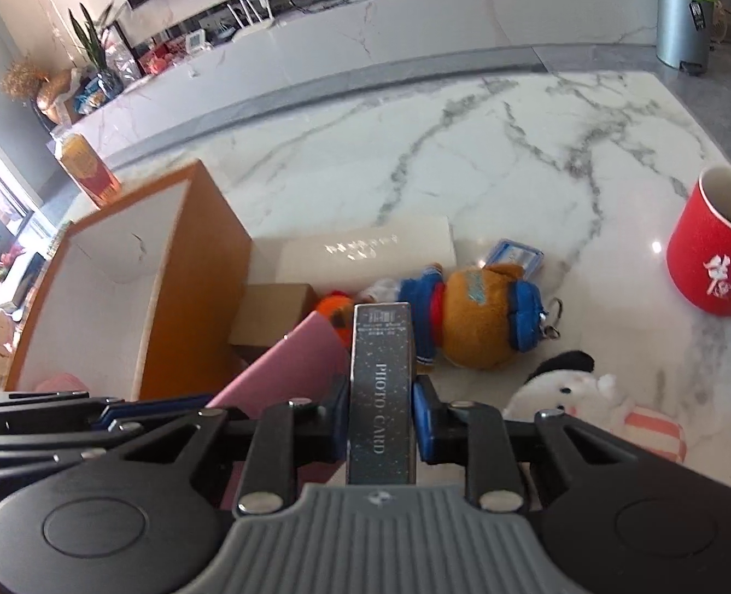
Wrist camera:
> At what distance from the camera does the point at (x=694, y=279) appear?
Roughly 23.1 centimetres.
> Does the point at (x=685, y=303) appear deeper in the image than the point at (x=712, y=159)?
No.
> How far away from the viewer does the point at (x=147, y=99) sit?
Roughly 173.2 centimetres.
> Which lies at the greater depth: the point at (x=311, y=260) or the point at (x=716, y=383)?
The point at (x=311, y=260).
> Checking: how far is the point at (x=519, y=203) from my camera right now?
Roughly 36.1 centimetres.
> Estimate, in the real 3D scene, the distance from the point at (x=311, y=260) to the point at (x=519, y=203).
Roughly 20.0 centimetres.
